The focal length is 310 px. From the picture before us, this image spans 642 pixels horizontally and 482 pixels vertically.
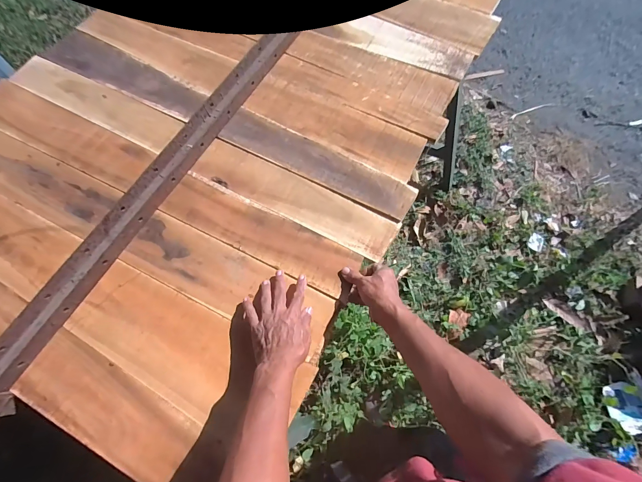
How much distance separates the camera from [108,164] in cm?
70.2

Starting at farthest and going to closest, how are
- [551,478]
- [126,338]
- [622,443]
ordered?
[622,443] > [126,338] > [551,478]

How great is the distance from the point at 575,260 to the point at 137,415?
1546mm

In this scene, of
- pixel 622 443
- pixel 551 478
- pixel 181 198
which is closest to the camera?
pixel 551 478

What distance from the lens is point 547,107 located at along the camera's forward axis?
186.5 centimetres

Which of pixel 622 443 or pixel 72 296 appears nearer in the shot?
pixel 72 296

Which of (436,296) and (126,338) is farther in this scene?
(436,296)

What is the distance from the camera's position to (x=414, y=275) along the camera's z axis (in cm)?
135.9

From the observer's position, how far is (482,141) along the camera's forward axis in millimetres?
1689

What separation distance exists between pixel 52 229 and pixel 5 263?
0.104 meters

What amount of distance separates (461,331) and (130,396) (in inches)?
44.64

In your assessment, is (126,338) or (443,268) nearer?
(126,338)

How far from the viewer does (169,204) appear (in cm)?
65.4

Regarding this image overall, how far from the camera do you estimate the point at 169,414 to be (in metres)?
0.512

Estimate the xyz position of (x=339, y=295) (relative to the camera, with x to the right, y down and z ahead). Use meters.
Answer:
(0.034, 0.101, 0.574)

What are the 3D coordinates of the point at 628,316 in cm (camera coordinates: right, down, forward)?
(116.2, 28.7, 117.9)

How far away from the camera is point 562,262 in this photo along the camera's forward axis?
4.334 ft

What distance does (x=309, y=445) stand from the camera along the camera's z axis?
42.72 inches

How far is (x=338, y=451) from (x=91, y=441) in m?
0.917

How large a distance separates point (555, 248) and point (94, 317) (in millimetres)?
1694

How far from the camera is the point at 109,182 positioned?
0.683 meters

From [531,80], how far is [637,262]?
1.281 metres

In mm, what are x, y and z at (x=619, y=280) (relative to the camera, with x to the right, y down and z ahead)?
(1223, 162, 1279)
